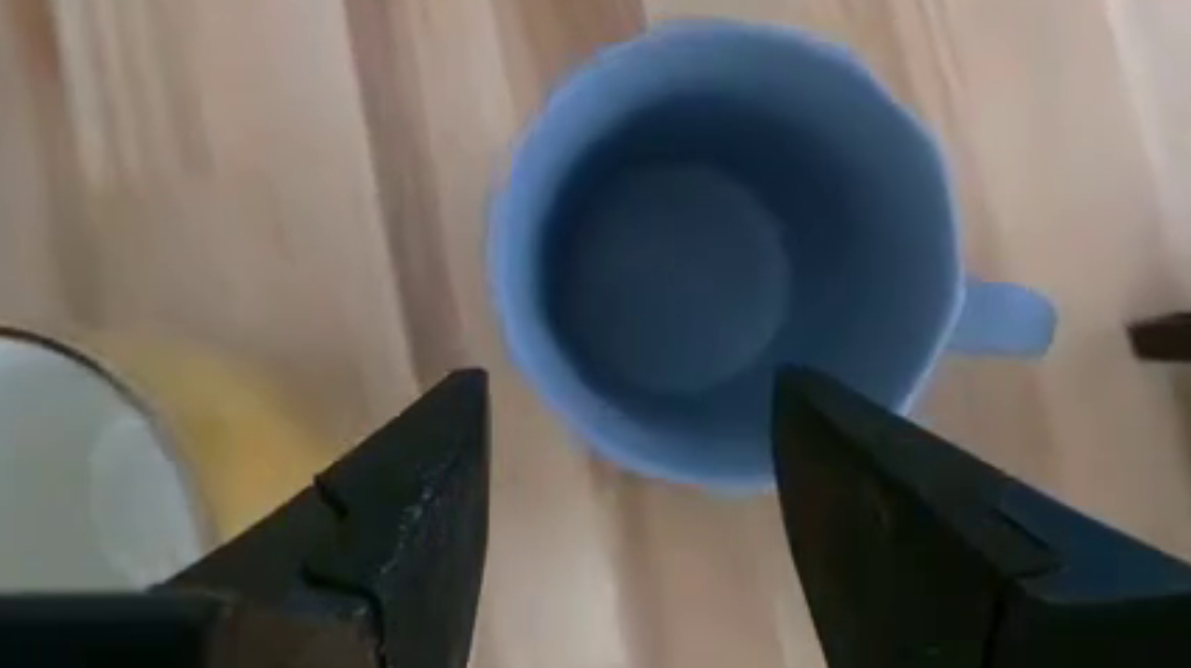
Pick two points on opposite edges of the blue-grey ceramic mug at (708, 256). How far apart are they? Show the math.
Real size ≈ 8.7 cm
Edge pixels: (511, 353), (936, 146)
Size in pixels = √((936 − 511)² + (353 − 146)²) = 473 px
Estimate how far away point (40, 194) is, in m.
0.27
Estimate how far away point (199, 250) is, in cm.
27.0
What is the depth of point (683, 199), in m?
0.26
